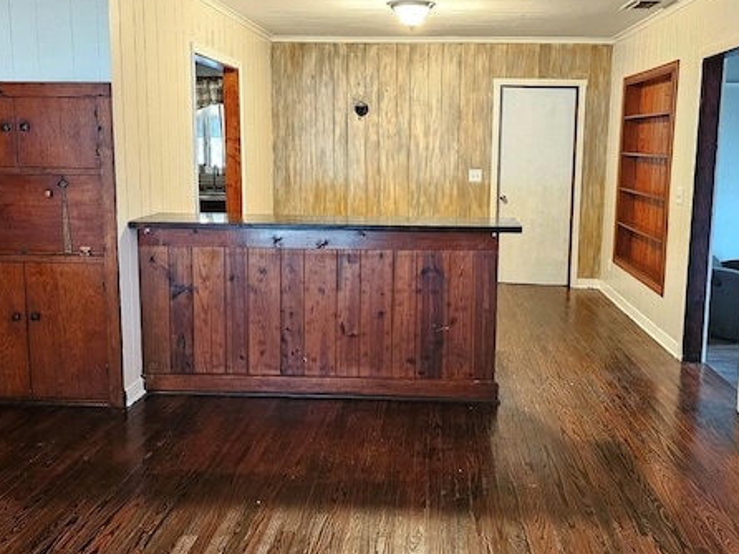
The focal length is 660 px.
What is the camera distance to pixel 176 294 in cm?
373

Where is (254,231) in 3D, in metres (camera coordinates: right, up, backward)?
(-0.63, 0.25, -3.63)

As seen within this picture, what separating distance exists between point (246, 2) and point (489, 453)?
353 cm

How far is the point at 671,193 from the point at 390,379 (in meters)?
2.47

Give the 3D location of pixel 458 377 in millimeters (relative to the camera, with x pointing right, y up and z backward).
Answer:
(497, -556, -3684)

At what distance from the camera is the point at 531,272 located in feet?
21.7

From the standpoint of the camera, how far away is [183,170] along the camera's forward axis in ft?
14.1

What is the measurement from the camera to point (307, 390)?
3767 millimetres

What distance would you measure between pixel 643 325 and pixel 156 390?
361 cm

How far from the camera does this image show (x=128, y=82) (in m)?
3.44

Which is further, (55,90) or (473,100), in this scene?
(473,100)

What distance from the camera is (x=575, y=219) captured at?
21.1ft

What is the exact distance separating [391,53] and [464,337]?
140 inches

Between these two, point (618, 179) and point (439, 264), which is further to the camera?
point (618, 179)

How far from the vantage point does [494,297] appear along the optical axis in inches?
142

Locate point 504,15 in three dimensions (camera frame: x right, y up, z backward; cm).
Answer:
(106, 204, -501)

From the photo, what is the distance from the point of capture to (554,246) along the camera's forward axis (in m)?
6.53

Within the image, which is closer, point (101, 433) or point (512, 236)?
point (101, 433)

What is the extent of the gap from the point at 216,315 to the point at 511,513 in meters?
1.96

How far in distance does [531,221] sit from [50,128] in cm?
453

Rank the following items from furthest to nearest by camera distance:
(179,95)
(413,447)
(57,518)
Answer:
1. (179,95)
2. (413,447)
3. (57,518)

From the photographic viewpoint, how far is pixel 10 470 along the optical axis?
292 centimetres

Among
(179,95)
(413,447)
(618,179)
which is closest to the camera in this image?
(413,447)
